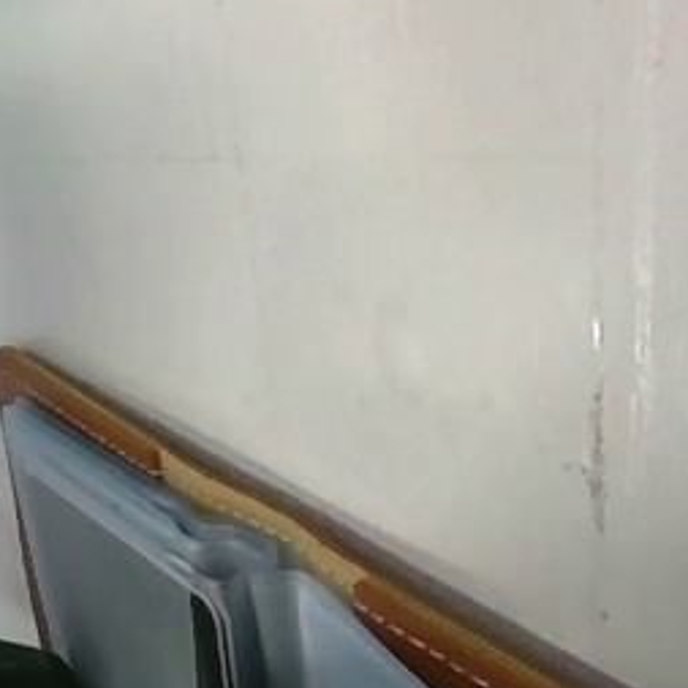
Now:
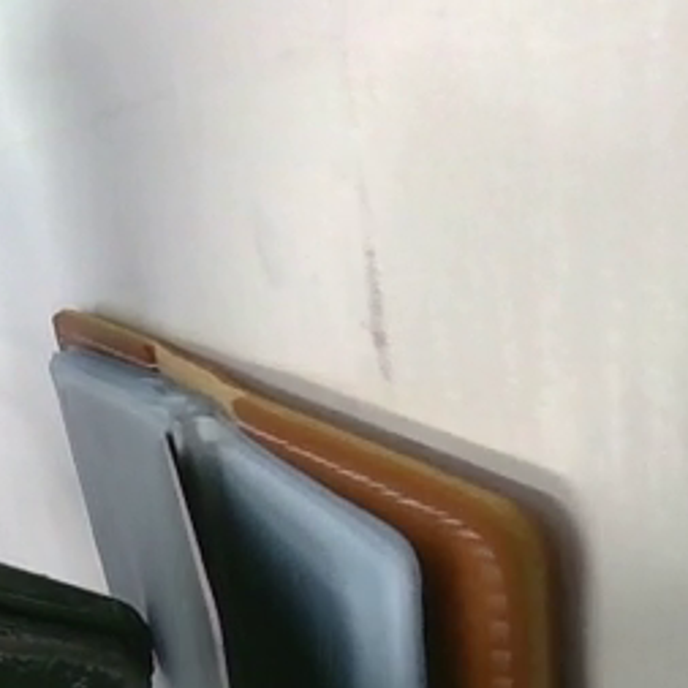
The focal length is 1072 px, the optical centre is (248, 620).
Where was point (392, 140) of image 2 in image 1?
[673, 286]
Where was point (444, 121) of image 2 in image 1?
out of view
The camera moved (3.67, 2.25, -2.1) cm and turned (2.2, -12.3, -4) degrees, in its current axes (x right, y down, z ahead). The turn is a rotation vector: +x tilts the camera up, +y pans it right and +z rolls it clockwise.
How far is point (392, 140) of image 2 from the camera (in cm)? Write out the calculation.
Match in image 1: (673, 286)
Lens distortion: small
Without the rotation = (673, 286) rotated by (-2.2, 12.3, 4) degrees = (987, 335)
Disparity in x = 987 - 392 = 595 px
Pixels from centre = 987 - 248 = 739 px
Depth = (focal length * move right - pixels from centre * move ahead) / disparity = (1072 * 3.67 - 739 * (-2.1)) / 595 = (3934.24 - (-1551.9)) / 595 = 5486.14 / 595 = 9.2 cm
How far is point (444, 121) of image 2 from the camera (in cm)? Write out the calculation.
Match in image 1: out of view, so can't triangulate
Depth ~ 8.4 cm
